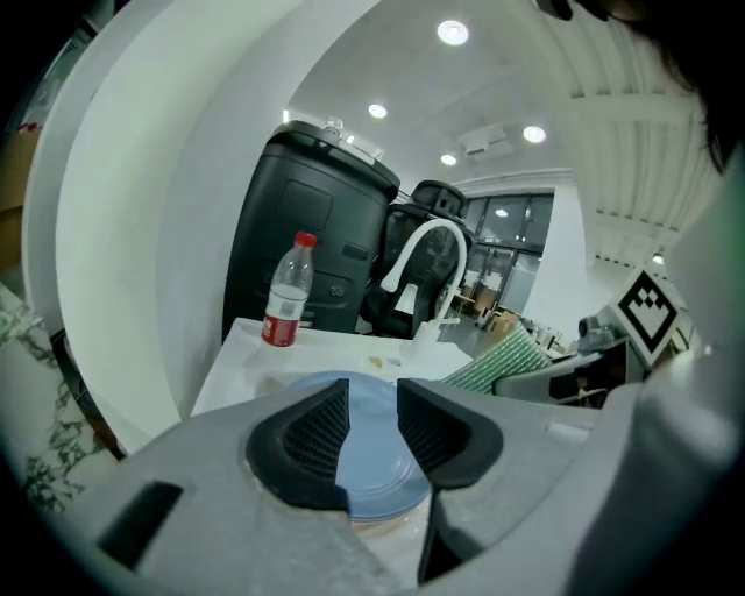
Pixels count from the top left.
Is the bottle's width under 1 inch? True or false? false
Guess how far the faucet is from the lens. 17.1 inches
